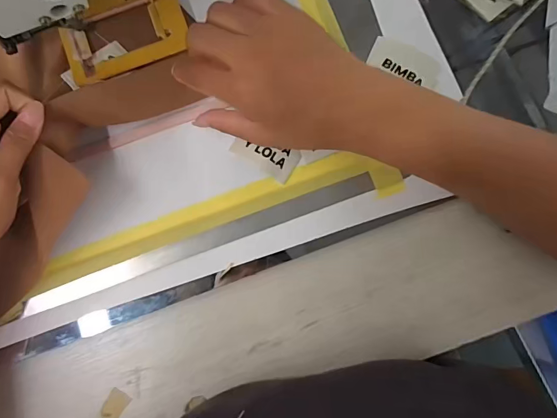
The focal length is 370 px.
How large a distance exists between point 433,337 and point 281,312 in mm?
123

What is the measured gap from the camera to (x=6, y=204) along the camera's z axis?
0.23 m

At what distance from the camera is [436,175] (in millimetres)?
273

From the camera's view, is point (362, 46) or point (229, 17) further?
point (362, 46)

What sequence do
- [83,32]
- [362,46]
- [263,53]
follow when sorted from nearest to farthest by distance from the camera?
[263,53] < [83,32] < [362,46]

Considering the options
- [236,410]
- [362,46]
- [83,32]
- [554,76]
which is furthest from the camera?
[554,76]

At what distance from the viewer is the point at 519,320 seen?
0.35 meters

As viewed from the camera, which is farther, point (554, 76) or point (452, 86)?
point (554, 76)

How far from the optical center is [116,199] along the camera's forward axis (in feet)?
0.98

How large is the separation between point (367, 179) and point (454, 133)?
8.3cm

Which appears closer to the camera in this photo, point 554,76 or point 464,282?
point 464,282

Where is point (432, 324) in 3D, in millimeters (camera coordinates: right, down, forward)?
(121, 92, 344)

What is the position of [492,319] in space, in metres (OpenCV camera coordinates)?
(0.170, 0.087, 0.350)

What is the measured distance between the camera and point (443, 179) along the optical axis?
27.4 centimetres

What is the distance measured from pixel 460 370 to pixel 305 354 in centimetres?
11.3

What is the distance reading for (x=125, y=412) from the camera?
31.5cm

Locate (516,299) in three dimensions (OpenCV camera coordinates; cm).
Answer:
(19.0, 7.1, 35.5)

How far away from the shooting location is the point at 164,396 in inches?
12.73

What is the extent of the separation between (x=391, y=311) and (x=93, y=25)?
1.163 ft

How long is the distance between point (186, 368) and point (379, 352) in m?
0.16

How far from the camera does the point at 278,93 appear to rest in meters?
0.23

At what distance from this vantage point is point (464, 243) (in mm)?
354

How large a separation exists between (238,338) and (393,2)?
32.6cm
